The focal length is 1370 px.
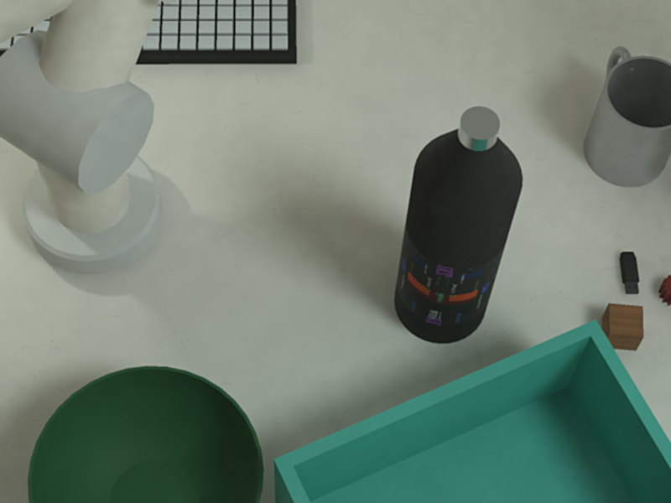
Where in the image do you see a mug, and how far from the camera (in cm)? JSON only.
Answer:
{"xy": [640, 104], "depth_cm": 137.7}

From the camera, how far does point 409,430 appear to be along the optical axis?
115.5 cm

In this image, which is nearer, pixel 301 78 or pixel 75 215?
pixel 75 215

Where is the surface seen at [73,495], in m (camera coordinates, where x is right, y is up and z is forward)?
(-0.227, -0.212, 1.181)

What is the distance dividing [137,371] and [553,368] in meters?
0.361

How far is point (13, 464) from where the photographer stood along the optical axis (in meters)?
1.214

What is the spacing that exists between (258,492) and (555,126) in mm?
514

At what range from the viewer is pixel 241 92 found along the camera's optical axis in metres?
1.405

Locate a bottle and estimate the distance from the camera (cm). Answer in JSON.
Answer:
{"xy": [456, 229], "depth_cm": 108.4}

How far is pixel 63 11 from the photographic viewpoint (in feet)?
3.631

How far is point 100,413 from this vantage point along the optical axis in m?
1.195

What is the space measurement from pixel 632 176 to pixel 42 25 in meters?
0.623

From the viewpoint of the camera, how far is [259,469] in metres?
1.139

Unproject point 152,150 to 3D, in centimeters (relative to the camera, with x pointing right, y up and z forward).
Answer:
(-18.4, 10.1, 137.0)

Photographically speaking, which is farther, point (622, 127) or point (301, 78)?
point (301, 78)

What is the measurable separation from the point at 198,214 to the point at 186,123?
0.349ft

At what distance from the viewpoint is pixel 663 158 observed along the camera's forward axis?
4.378ft

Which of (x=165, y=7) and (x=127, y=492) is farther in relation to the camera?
(x=165, y=7)

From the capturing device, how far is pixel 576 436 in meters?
1.238
